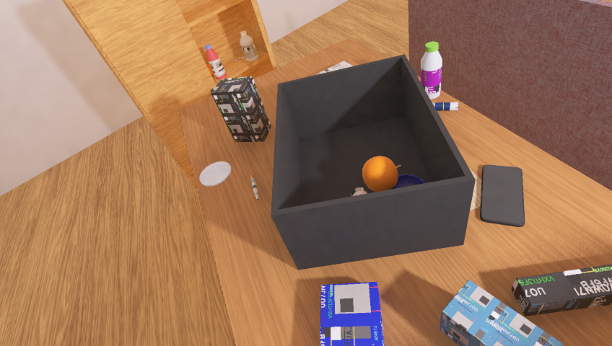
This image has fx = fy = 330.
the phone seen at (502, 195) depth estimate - 0.621 m
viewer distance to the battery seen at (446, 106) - 0.826 m
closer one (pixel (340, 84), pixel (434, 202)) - pixel (434, 202)
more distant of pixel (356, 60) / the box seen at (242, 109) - pixel (356, 60)
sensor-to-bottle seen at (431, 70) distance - 0.830 m
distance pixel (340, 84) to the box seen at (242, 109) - 0.261 m
